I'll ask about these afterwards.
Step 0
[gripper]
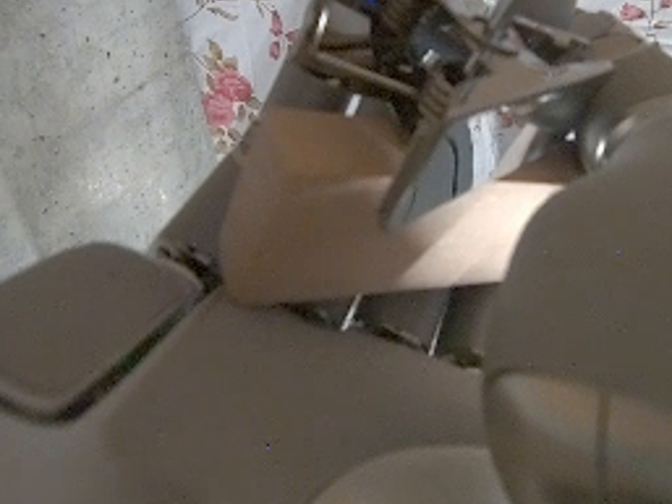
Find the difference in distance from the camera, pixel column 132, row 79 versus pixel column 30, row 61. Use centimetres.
about 16.9cm
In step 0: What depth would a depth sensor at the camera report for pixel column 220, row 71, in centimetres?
about 76.5cm
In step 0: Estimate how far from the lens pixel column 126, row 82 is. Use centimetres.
about 83.7cm
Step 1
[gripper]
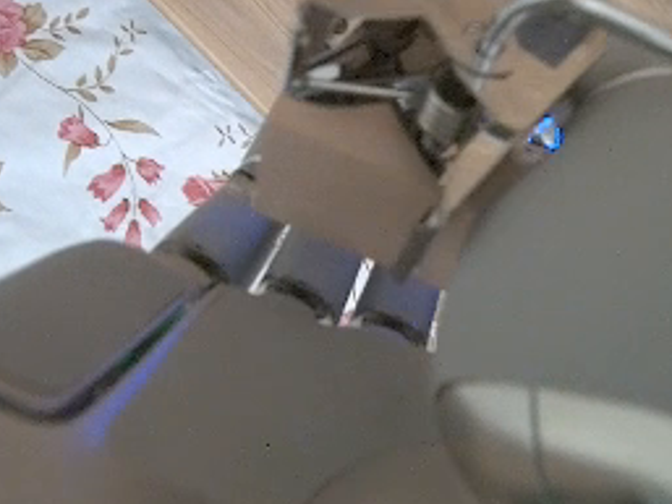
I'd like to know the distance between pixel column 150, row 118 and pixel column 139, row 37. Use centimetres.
about 6.1cm
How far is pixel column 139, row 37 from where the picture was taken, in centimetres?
about 46.1cm
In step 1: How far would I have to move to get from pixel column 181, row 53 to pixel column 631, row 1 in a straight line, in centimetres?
about 36.4cm
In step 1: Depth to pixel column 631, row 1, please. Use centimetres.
about 19.5cm
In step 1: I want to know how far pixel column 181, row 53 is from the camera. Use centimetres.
about 47.1cm
